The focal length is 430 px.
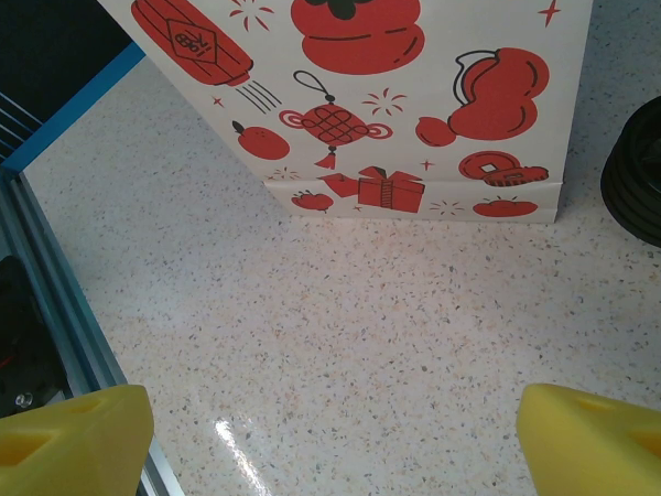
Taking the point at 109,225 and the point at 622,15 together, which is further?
the point at 109,225

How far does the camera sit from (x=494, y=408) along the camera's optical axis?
0.268m

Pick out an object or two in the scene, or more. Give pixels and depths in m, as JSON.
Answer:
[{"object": "speckled table", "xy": [391, 342], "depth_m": 0.308}]

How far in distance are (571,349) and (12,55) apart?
71.7 centimetres

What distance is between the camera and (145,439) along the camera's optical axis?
92 millimetres

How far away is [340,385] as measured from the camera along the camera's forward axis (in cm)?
30.7

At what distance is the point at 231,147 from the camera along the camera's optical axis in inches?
11.73

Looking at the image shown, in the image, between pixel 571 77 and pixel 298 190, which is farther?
pixel 298 190

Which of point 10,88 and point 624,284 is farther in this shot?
point 10,88

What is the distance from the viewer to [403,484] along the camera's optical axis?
267 mm

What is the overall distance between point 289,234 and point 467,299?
0.160m

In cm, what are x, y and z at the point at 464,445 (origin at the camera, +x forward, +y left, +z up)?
(26.5, -8.2, -12.2)

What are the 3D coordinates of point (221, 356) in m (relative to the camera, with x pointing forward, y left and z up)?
(0.349, 0.088, -0.088)

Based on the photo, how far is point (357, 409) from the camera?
296 mm

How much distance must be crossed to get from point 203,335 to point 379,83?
255mm

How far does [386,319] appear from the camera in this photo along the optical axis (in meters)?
0.316

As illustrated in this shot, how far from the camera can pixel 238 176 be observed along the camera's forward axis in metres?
0.428

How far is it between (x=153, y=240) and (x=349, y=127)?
271 mm
